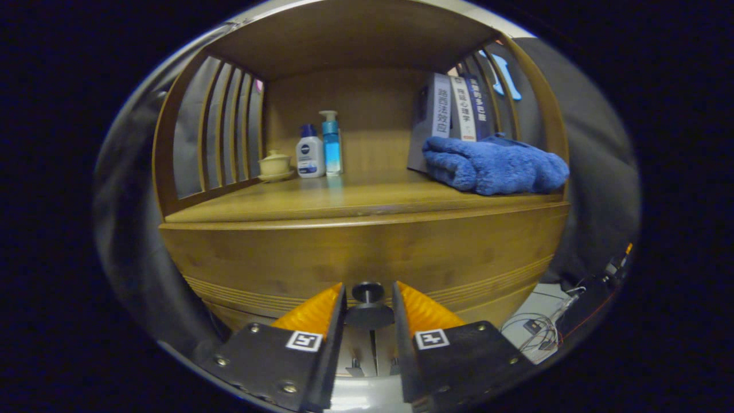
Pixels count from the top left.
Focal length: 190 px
Measured from the camera, the lidded cup near x=276, y=165 is 37.1 cm away.
Measured from the camera, the blue towel near x=494, y=165 is 14.1 cm away.
Measured from the camera, the blue pump bottle near x=331, y=144 is 39.5 cm away.
Measured from the camera, the white bottle near x=310, y=154 is 38.0 cm away.
Measured from the camera, the spot at x=250, y=262 is 13.0 cm away.
Measured from the camera, the spot at x=334, y=223 is 12.8 cm away.
Between the spot at x=282, y=240 and the spot at x=269, y=172, the one that comes first in depth is the spot at x=282, y=240.
Along the camera's viewing axis, the spot at x=371, y=232 is 12.9 cm out.
